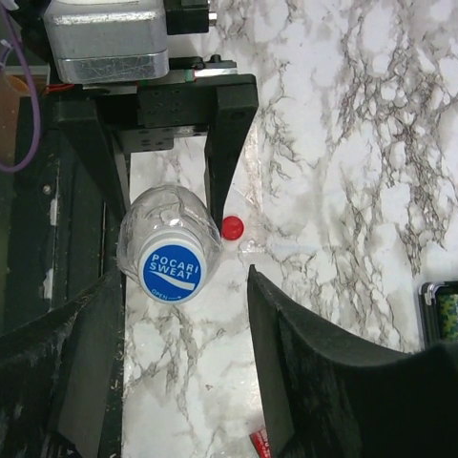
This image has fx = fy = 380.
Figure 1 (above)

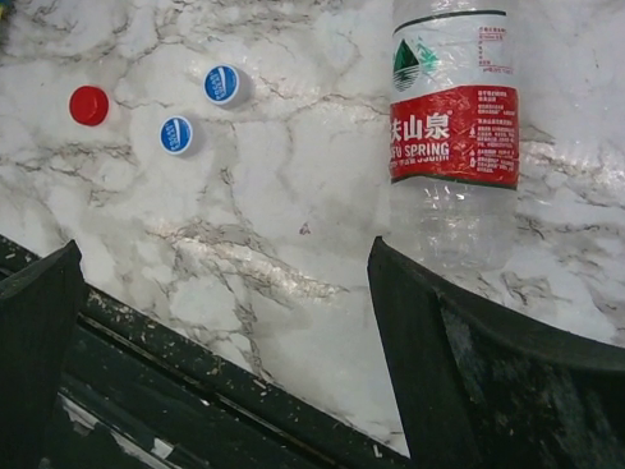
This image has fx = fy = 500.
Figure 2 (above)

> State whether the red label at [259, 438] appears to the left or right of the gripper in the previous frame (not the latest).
Right
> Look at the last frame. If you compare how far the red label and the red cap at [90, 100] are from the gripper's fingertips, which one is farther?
The red cap
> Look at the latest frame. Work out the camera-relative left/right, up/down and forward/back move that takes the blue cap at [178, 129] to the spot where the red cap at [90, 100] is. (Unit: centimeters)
Left 7.6 centimeters, up 2.8 centimeters and forward 3.9 centimeters
